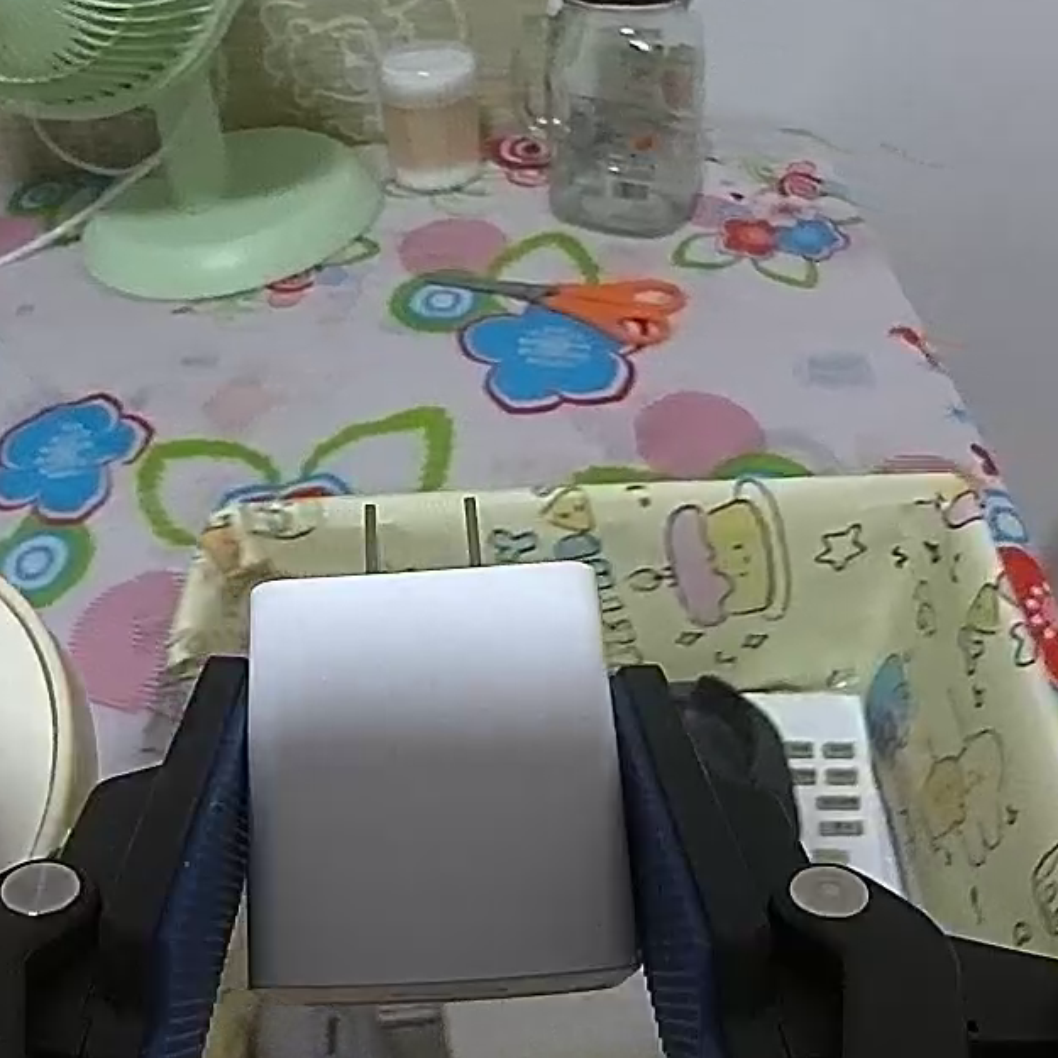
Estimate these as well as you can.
Prompt: how wide the white charger block at pixel (435,740) is, in centimetres? Just the number.
Response: 3.7

